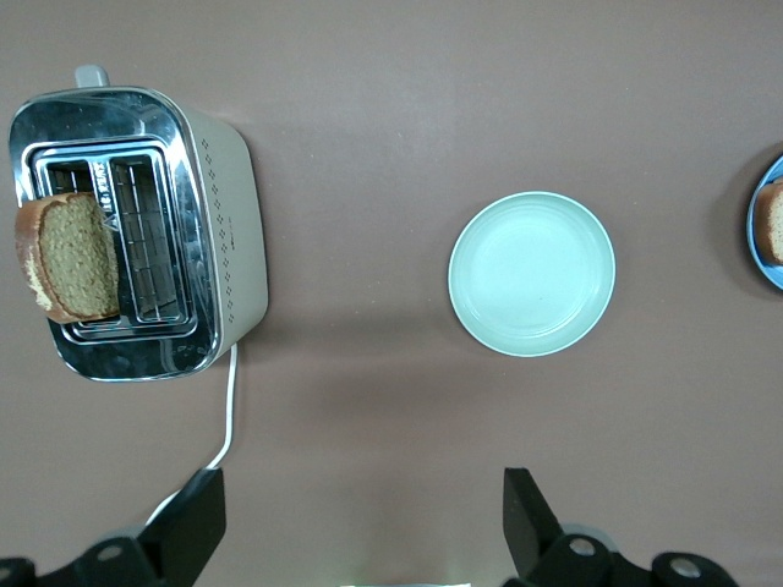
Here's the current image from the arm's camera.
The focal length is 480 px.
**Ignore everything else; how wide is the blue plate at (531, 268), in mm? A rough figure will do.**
Close to 197 mm.

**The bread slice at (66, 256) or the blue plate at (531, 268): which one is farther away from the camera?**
The blue plate.

